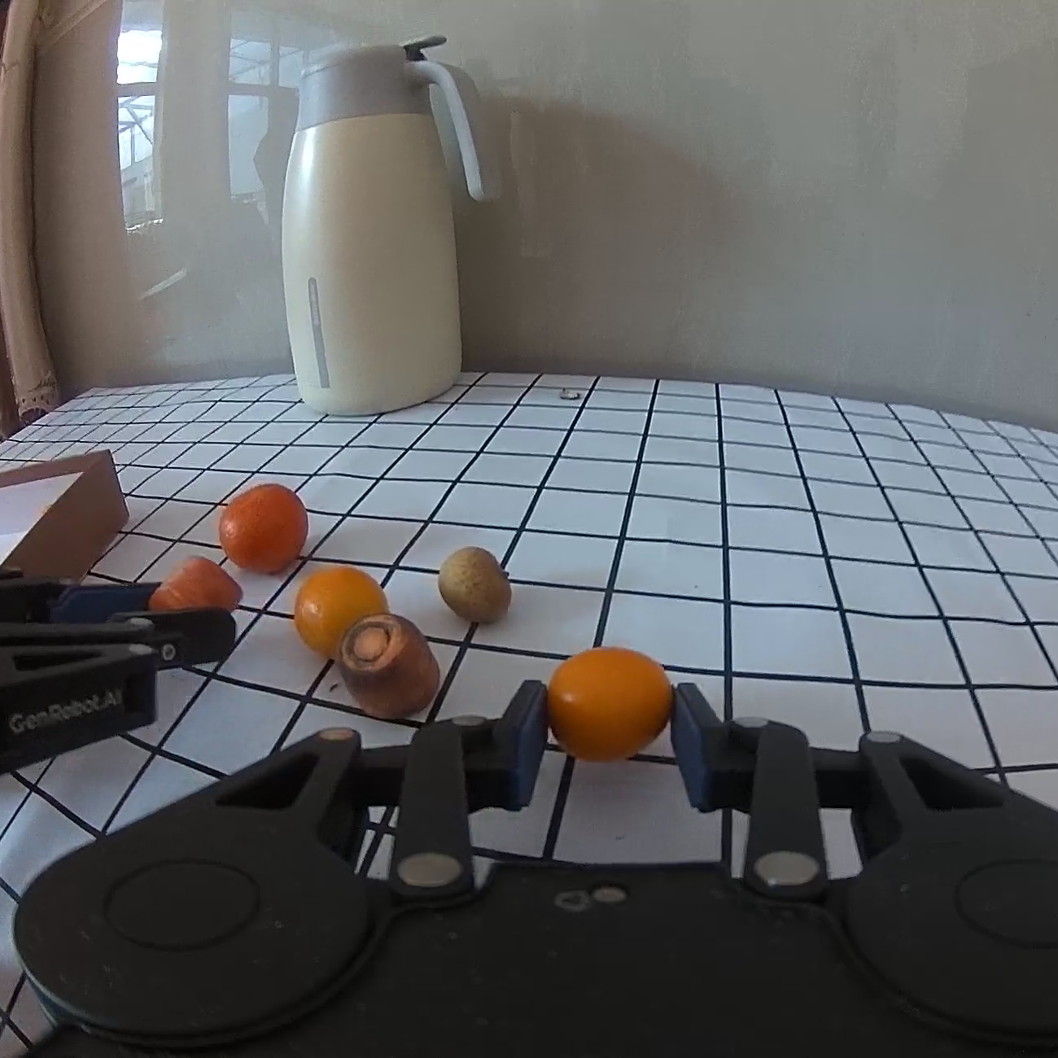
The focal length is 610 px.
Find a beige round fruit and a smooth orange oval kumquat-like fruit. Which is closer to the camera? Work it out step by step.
Beige round fruit: pixel (473, 582), depth ≈ 21.6 cm
Smooth orange oval kumquat-like fruit: pixel (609, 699), depth ≈ 13.4 cm
Comparison: 13.4 < 21.6
Closer: smooth orange oval kumquat-like fruit
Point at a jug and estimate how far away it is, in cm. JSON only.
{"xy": [369, 255], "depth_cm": 35.0}
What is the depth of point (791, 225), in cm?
41.5
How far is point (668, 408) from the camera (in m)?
0.426
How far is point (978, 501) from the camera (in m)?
0.323
